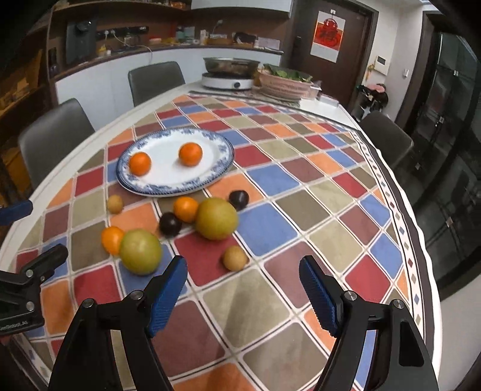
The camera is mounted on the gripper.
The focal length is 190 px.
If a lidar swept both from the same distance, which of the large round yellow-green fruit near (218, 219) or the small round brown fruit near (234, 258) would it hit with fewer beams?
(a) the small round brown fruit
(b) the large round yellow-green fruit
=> (a)
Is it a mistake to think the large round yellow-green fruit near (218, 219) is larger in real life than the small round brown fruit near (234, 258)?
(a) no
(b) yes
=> (a)
